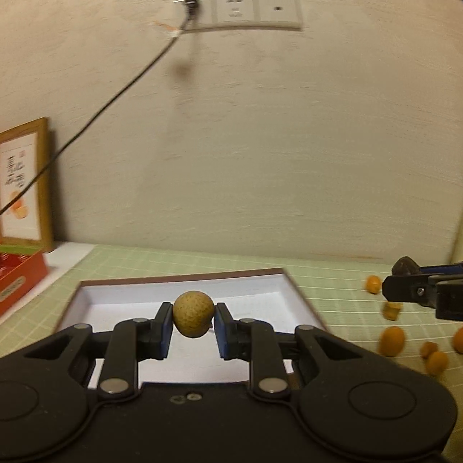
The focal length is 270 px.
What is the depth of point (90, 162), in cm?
59.8
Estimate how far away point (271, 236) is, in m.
0.56
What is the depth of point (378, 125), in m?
0.41
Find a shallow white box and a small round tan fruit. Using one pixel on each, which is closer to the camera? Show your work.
Shallow white box: pixel (268, 295), depth: about 42.3 cm
Small round tan fruit: pixel (194, 308), depth: about 13.7 cm
Comparison: 13.7 < 42.3
Answer: small round tan fruit
